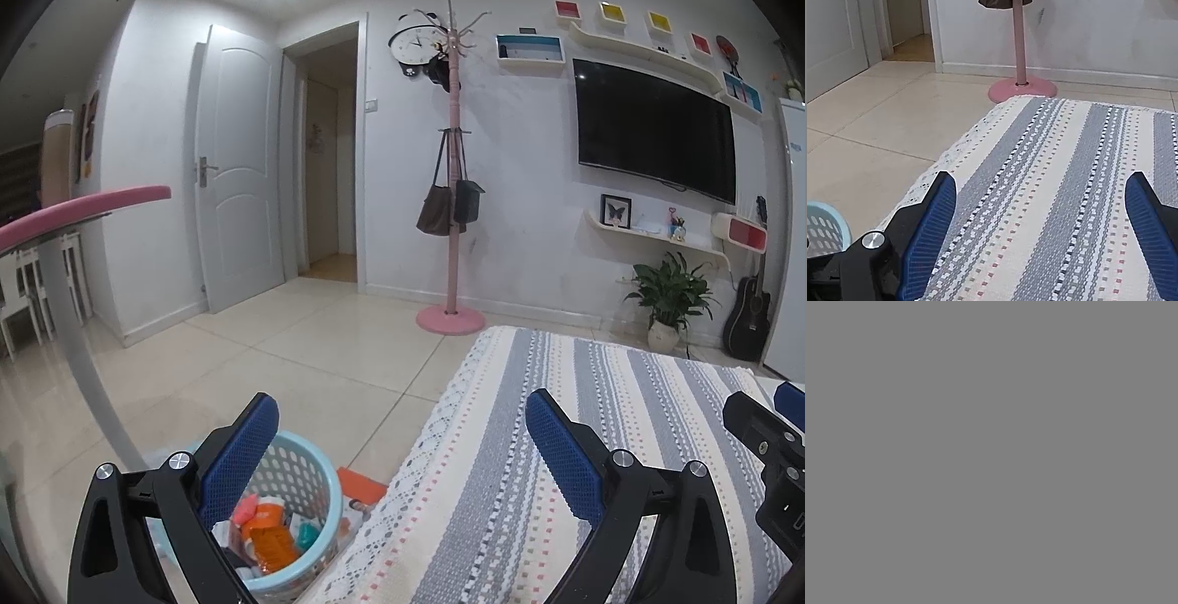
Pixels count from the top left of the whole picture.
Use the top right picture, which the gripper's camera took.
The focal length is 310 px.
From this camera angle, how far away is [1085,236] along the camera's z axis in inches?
12.99

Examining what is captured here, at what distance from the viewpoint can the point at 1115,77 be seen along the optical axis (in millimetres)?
1625

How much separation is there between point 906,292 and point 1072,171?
384 millimetres

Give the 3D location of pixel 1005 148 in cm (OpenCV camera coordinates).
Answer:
(2.0, -0.3, 49.0)

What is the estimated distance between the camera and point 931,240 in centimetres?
9.7

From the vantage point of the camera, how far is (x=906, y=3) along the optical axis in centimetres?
298.5

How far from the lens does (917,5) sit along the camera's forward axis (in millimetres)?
3159

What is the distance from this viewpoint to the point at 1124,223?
1.106 ft

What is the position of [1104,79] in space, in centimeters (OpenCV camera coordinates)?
(62.6, -39.5, 166.1)

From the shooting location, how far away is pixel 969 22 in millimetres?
1830

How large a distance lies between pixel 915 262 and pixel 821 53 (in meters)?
2.296

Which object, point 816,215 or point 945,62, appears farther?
point 945,62

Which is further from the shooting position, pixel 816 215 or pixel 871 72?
pixel 871 72

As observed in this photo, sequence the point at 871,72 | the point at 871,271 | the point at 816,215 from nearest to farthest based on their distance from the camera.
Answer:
the point at 871,271 < the point at 816,215 < the point at 871,72

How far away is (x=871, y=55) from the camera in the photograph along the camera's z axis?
7.956 feet

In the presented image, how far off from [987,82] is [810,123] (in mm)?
1108

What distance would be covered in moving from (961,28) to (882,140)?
93.1 centimetres
